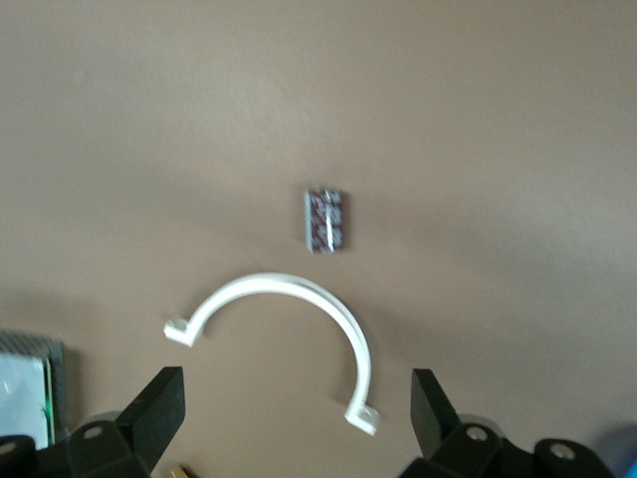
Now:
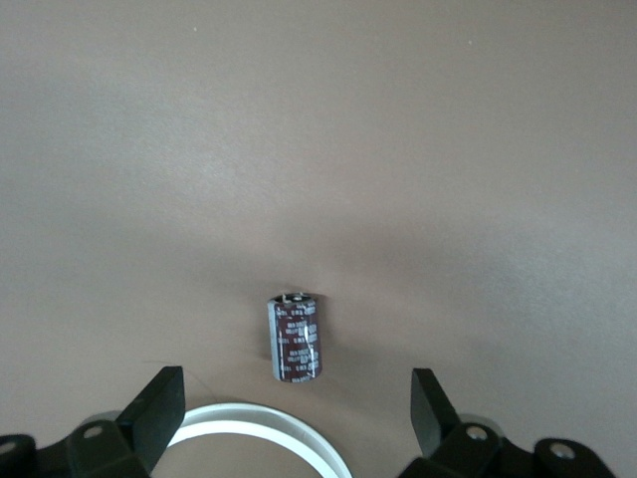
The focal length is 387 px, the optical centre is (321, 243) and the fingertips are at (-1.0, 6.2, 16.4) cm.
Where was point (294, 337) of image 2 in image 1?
[324, 219]
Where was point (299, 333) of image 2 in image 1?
[328, 216]
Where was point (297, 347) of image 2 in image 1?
[326, 227]
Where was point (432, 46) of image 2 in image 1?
out of view
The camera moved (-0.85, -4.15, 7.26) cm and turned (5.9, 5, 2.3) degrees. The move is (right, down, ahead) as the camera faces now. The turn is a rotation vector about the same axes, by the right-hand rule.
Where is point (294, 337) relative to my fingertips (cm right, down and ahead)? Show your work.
In image 1: (324, 219)
Lens distortion: small
Corrected for the turn = (324, 219) rotated by (-5.9, -5, -2.3) degrees = (290, 259)
Parallax in y = 259 - 337 = -78 px
Pixels from centre = 259 - 243 = 16 px
Depth = (focal length × move down - pixels from centre × move ahead) / parallax = (387 × (-4.15) - 16 × 7.26) / (-78) = (-1606.05 - 116.16) / (-78) = -1722.21 / (-78) = 22.1 cm
Right of the camera = (x - centre x) × depth / focal length = (294 - 321) × 22.1 / 387 = -1.5 cm
Down from the camera = (y - centre y) × depth / focal length = (337 - 243) × 22.1 / 387 = 5.4 cm
Offset = (right, down, depth) - fingertips = (-1.5, 5.4, 22.1) - (-1.0, 6.2, 16.4) = (-0.5, -0.8, 5.7) cm
Between the fingers? no
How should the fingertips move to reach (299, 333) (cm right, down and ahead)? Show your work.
In image 1: (328, 216)
Lens distortion: small
Corrected for the turn = (328, 216) rotated by (-5.9, -5, -2.3) degrees = (294, 256)
Parallax in y = 256 - 333 = -77 px
Pixels from centre = 256 - 243 = 13 px
Depth = (focal length × move down - pixels from centre × move ahead) / parallax = (387 × (-4.15) - 13 × 7.26) / (-77) = (-1606.05 - 94.38) / (-77) = -1700.43 / (-77) = 22.1 cm
Right of the camera = (x - centre x) × depth / focal length = (299 - 321) × 22.1 / 387 = -1.3 cm
Down from the camera = (y - centre y) × depth / focal length = (333 - 243) × 22.1 / 387 = 5.1 cm
Offset = (right, down, depth) - fingertips = (-1.3, 5.1, 22.1) - (-1.0, 6.2, 16.4) = (-0.3, -1.1, 5.7) cm
Between the fingers? no
